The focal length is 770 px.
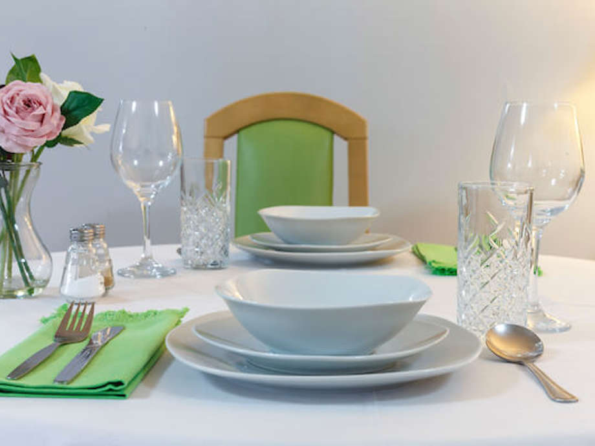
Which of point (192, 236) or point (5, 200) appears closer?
point (5, 200)

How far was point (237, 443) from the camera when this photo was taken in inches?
20.5

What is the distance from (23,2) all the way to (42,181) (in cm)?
56

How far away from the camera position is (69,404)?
0.59 meters

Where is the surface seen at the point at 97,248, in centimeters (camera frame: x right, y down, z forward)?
(-27, 3, 103)

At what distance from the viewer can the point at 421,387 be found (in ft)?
2.05

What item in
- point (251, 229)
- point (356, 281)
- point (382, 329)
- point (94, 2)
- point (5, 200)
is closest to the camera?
point (382, 329)

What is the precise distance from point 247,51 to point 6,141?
1.61 meters

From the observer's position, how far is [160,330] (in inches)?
29.9

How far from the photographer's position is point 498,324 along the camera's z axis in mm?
762

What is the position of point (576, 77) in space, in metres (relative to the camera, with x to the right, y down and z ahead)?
(0.95, -0.49, 2.62)

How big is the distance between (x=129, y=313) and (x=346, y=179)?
1.78 meters

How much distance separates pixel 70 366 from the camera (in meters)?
0.65

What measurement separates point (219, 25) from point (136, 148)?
1435 millimetres

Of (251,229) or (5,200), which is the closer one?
(5,200)

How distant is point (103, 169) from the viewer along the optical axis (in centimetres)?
252

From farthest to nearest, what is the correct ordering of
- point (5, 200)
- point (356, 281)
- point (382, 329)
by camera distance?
point (5, 200), point (356, 281), point (382, 329)

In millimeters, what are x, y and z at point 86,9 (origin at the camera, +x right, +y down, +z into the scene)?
(-666, -674, 2430)

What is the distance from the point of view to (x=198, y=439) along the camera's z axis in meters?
0.53

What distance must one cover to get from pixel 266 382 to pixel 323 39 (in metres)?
2.04

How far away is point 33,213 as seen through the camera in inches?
98.7

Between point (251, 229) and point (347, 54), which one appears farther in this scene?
point (347, 54)

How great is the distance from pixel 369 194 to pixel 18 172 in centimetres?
172
